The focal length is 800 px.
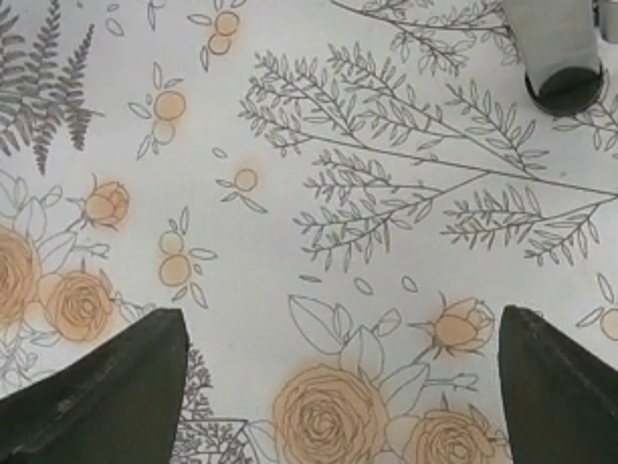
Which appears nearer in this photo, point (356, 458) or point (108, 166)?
point (356, 458)

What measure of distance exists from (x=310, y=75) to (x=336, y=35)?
0.054 ft

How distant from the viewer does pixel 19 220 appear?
0.315m

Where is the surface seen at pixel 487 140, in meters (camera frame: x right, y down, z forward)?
(0.057, -0.029, 0.251)

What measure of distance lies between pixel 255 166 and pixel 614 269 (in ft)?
0.408

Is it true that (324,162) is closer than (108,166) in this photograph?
Yes

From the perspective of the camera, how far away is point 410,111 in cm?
26.1

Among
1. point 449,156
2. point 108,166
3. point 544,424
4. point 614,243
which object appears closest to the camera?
point 544,424

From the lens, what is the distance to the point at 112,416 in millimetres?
105

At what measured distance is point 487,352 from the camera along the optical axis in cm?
24.5

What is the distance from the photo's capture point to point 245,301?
0.908ft

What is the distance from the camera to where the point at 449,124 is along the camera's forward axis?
0.256m

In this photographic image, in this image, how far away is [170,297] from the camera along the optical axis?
0.944 feet

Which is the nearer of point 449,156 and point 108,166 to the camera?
point 449,156

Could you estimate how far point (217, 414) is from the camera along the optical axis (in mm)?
277

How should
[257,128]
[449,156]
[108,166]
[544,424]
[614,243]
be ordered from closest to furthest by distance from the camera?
1. [544,424]
2. [614,243]
3. [449,156]
4. [257,128]
5. [108,166]

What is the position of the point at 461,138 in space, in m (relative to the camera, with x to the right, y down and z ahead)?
(0.049, -0.030, 0.254)

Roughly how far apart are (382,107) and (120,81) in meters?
0.105

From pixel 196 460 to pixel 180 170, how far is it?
0.338 ft

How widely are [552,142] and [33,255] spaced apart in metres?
0.198

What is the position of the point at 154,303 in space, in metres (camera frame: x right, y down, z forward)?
(-0.055, 0.026, 0.290)

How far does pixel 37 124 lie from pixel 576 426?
0.268 metres

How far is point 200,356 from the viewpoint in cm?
28.1
